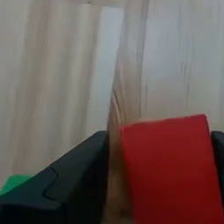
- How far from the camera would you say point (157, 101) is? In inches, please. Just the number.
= 4.5
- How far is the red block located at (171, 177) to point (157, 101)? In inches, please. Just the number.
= 1.4
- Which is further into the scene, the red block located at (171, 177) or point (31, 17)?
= point (31, 17)
